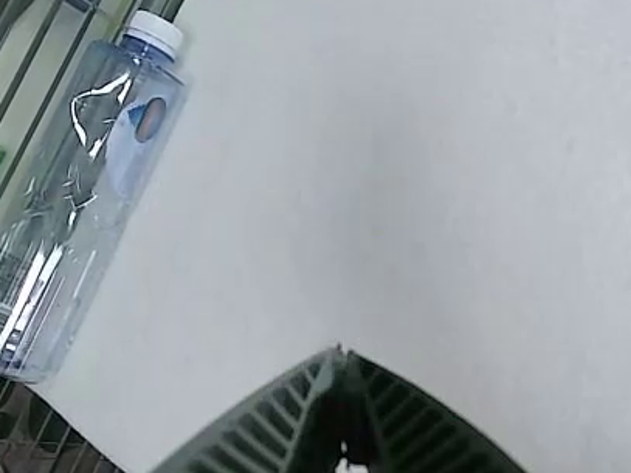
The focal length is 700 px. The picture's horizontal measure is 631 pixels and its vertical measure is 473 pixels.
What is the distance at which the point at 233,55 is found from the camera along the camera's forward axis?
45.2cm

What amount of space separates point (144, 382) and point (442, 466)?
1.099ft

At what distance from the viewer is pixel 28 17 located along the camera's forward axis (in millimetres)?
497

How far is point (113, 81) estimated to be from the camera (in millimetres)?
433

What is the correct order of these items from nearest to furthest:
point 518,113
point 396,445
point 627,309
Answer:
point 396,445 < point 627,309 < point 518,113

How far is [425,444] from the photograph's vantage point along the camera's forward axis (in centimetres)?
10.4

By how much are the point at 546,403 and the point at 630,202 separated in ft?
0.298

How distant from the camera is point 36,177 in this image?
1.412 feet

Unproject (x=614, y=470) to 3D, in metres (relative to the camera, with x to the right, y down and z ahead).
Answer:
(0.113, 0.089, 0.257)

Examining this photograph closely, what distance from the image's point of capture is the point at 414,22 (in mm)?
375

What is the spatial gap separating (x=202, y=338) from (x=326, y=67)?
0.168 m

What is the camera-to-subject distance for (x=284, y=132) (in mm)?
407

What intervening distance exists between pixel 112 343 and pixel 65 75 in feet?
0.628

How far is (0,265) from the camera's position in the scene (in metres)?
0.420

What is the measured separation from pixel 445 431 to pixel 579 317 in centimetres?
19.6

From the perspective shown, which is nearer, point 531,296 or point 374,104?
point 531,296

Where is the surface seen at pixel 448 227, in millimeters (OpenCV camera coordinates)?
(63, -4, 328)

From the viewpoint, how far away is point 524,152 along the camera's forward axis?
316 mm

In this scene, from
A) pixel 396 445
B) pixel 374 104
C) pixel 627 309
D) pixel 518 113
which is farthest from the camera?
pixel 374 104

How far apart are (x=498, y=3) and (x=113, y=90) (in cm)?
23.1

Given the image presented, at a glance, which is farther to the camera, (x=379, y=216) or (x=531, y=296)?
(x=379, y=216)

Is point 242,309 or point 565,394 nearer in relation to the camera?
point 565,394

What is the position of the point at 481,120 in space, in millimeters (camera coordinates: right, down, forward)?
(81, -57, 334)
